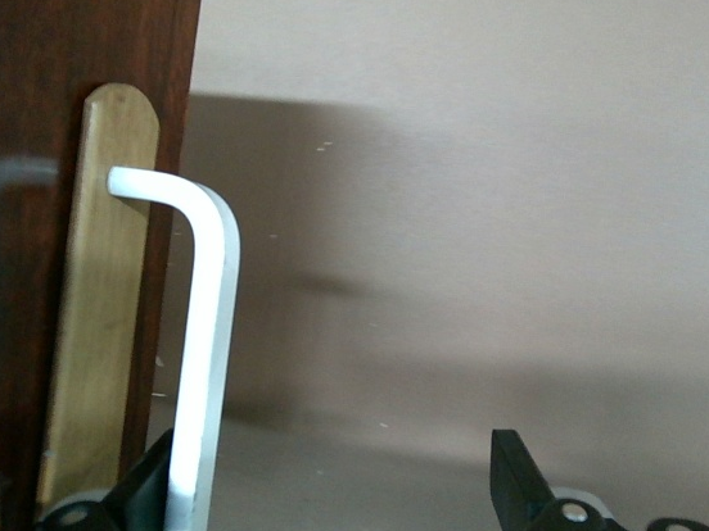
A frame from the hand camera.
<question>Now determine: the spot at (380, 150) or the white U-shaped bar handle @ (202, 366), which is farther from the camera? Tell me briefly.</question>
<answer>The spot at (380, 150) is further away.</answer>
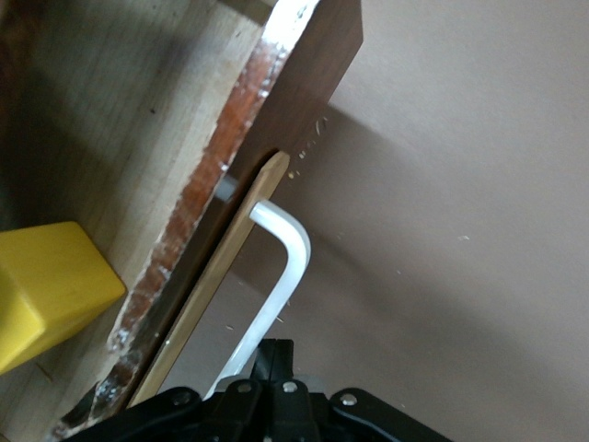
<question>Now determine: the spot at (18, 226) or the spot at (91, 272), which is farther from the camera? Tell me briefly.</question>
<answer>The spot at (18, 226) is further away.</answer>
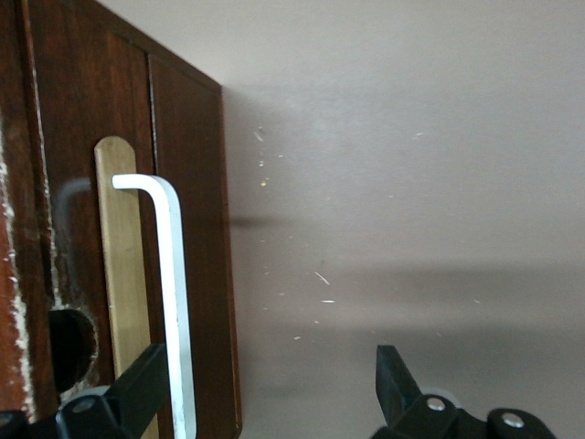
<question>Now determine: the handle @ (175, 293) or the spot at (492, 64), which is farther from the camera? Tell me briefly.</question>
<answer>The spot at (492, 64) is further away.</answer>
